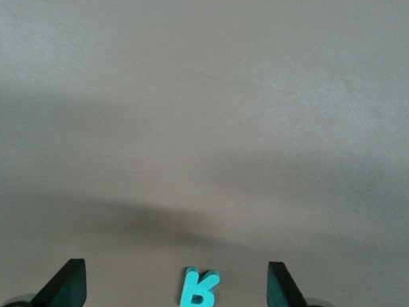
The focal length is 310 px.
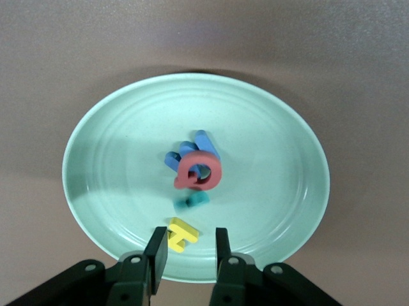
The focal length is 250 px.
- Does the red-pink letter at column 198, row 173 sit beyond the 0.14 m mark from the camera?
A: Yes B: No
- A: Yes
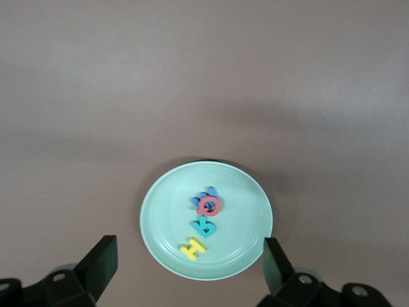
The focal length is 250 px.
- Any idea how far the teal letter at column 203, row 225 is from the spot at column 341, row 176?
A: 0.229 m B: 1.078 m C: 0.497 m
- A: 0.229 m
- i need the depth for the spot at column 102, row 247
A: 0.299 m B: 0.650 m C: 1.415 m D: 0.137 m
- D: 0.137 m
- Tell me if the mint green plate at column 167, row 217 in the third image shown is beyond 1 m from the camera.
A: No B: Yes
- A: No
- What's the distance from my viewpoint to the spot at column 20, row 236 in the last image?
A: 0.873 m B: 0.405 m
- B: 0.405 m
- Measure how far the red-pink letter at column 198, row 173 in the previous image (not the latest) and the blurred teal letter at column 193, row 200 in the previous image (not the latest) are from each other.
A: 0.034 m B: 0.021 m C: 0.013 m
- A: 0.034 m
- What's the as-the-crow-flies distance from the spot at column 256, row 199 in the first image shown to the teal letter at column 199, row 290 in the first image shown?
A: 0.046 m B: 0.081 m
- B: 0.081 m
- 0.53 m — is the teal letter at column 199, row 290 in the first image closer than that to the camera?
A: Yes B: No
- A: Yes
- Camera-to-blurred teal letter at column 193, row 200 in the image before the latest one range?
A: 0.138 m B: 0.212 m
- B: 0.212 m
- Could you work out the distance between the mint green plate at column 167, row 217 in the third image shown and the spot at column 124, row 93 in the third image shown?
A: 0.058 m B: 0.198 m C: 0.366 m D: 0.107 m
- B: 0.198 m
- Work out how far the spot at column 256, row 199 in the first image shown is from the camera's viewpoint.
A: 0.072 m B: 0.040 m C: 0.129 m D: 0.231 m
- D: 0.231 m
